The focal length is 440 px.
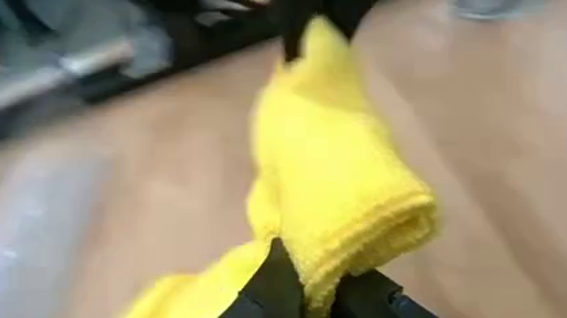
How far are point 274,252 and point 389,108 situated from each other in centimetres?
30.2

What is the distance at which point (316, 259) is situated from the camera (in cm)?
8.1

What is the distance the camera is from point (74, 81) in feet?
1.909

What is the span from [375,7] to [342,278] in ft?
1.600

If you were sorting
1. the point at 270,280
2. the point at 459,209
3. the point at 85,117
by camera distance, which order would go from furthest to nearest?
the point at 85,117 → the point at 459,209 → the point at 270,280

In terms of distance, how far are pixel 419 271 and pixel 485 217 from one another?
55 millimetres

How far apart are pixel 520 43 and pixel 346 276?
38.2cm

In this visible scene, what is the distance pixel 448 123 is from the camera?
0.341 m

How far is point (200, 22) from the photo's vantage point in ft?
1.706

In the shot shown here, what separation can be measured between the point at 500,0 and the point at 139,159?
369mm

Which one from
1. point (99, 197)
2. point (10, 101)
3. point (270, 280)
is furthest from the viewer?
point (10, 101)

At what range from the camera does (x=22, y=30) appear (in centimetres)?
392.1

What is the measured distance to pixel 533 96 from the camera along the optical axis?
13.23 inches

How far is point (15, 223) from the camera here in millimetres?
415

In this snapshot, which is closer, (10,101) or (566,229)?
(566,229)

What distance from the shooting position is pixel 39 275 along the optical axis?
34.9cm

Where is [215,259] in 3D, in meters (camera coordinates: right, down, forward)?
(-0.049, 0.072, 0.307)

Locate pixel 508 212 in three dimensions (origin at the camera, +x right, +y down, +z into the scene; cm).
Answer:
(13.6, 3.3, 26.8)

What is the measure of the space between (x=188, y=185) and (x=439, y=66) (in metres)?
0.245

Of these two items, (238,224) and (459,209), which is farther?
(238,224)

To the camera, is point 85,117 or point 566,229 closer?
point 566,229

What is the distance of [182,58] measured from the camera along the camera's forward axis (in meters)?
0.521

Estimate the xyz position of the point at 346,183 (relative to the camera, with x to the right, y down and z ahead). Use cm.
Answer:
(1.3, 0.5, 9.0)
